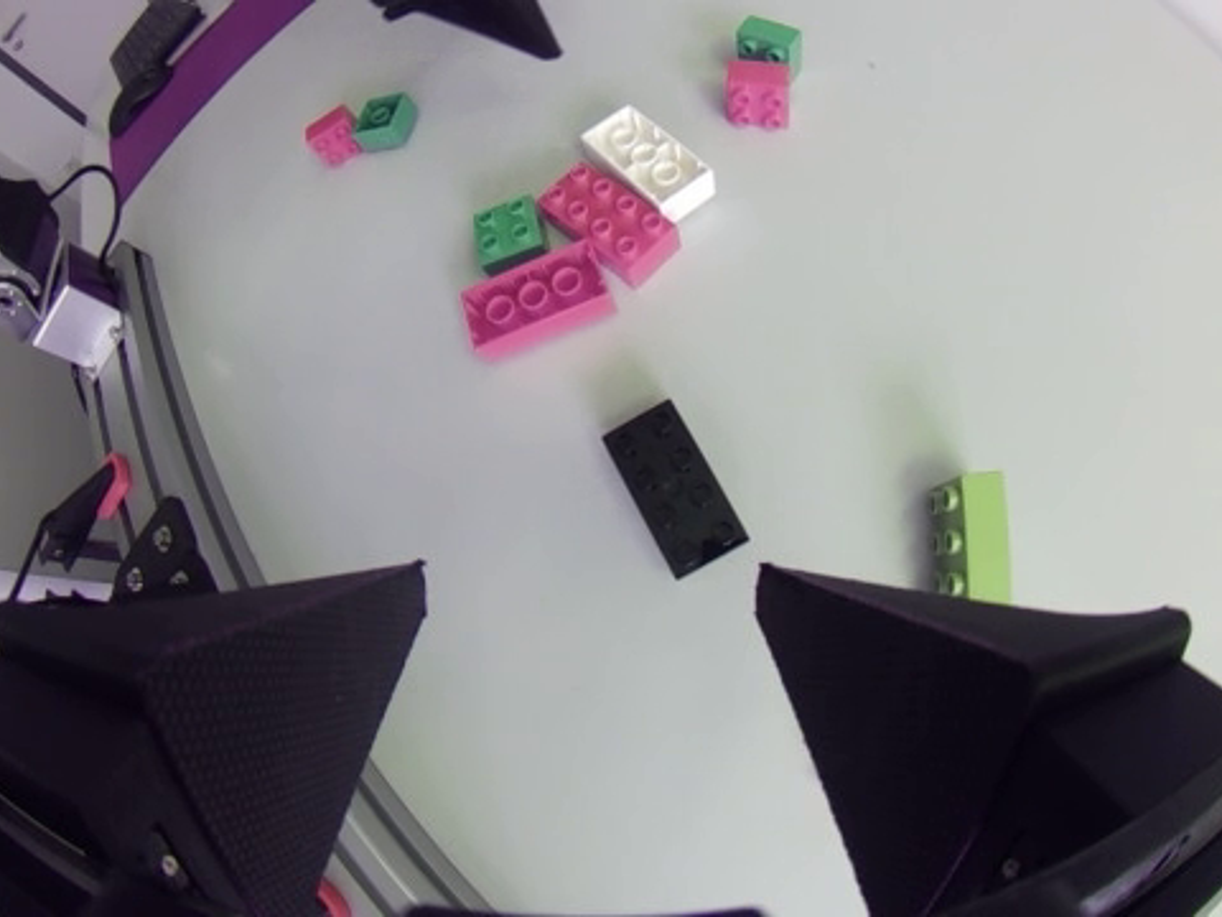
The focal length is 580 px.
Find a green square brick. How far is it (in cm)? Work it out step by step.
Location: (510, 240)
Opposite edges: (476, 246), (542, 224)
Span in pixels = √((542 − 476)² + (246 − 224)²) = 70 px
Real span ≈ 3.3 cm
Distance from the camera = focal length × real span ÷ span in pixels = 580 × 3.3 ÷ 70 = 27.3 cm
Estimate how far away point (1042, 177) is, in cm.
22.4
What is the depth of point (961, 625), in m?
0.056
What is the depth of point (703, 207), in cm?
26.2
